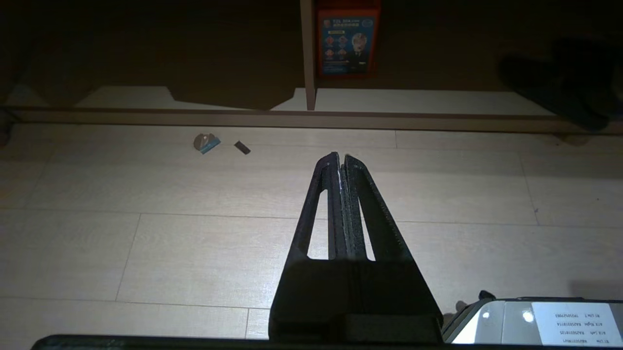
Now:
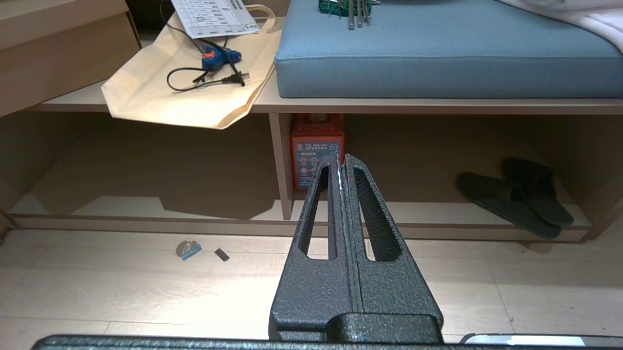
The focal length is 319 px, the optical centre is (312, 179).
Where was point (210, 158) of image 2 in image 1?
[218, 39]
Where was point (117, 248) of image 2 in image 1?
[131, 142]
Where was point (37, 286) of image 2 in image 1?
[59, 181]
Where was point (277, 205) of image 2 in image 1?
[299, 94]
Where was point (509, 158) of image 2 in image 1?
[563, 38]
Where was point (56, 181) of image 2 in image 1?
[47, 68]
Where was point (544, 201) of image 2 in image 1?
[597, 89]
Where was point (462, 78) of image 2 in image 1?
out of view
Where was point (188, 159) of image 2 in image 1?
[192, 41]
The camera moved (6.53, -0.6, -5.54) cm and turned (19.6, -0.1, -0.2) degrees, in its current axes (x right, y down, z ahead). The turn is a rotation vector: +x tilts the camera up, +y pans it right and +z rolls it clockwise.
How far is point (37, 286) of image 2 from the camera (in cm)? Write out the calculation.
Match in image 1: (59, 181)
Lens distortion: small
With the camera's turn undone = (59, 181) rotated by (-19.6, 0.1, 0.2) degrees = (44, 294)
Disparity in y = 294 - 286 = 8 px, too small to triangulate
Estimated depth ≈ 80.5 cm
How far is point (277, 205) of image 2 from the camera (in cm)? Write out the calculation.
Match in image 1: (299, 94)
Lens distortion: small
With the camera's turn undone = (299, 94) rotated by (-19.6, 0.1, 0.2) degrees = (300, 205)
Disparity in x = 300 - 277 = 23 px
Pixels from centre = 300 - 312 = -12 px
Depth = (focal length × move right - pixels from centre × move ahead) / disparity = (319 × 6.53 - (-12) × (-5.54)) / 23 = (2083.07 - 66.48) / 23 = 2016.59 / 23 = 87.7 cm
